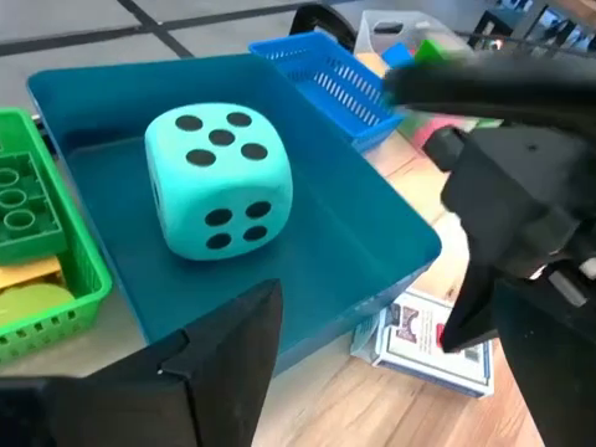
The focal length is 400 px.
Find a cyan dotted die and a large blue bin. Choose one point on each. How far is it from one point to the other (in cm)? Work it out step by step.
Cyan dotted die: pixel (219, 160), depth ≈ 24.1 cm
Large blue bin: pixel (356, 243), depth ≈ 36.3 cm
Difference in the image plane ≈ 9.9 cm
Depth difference = 36.3 - 24.1 = 12.2 cm
Straight-line distance = √(difference in the image plane² + depth difference²) = √(9.9² + 12.2²) = 15.7 cm
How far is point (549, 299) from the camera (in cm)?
8.9
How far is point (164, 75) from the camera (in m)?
0.337
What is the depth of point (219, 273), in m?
0.296
